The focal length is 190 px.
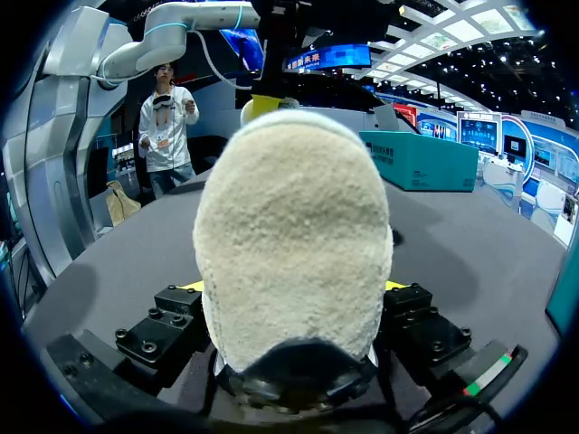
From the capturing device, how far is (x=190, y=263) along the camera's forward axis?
0.592 feet

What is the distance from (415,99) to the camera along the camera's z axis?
422.9cm

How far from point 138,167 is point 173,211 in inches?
126.85

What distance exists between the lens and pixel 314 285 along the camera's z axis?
5.2 cm

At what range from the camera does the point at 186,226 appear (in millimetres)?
262

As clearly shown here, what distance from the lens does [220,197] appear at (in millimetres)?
52

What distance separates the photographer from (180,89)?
124.1 centimetres

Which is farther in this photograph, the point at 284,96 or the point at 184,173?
the point at 184,173

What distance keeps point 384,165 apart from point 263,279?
0.55 meters

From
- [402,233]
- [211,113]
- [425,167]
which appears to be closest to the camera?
[402,233]

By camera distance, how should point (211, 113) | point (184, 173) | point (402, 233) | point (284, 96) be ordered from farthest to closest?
point (211, 113) → point (184, 173) → point (402, 233) → point (284, 96)

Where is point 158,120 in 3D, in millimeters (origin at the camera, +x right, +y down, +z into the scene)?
(-1122, -730, 1183)

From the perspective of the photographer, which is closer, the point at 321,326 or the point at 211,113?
the point at 321,326

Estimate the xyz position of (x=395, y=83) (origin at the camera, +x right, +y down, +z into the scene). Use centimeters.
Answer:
(300.1, -366.5, 416.3)

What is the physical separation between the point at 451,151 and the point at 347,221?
525mm

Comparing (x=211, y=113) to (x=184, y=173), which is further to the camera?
(x=211, y=113)

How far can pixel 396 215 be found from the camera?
281 millimetres

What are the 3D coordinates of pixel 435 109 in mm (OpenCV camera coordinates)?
(4323, -3001, 4066)

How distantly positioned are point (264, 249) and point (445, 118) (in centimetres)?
681.3

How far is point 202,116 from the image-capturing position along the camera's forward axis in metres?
2.30

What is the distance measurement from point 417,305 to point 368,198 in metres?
0.06

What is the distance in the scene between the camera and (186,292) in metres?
0.08

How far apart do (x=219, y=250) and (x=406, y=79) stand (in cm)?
658.0
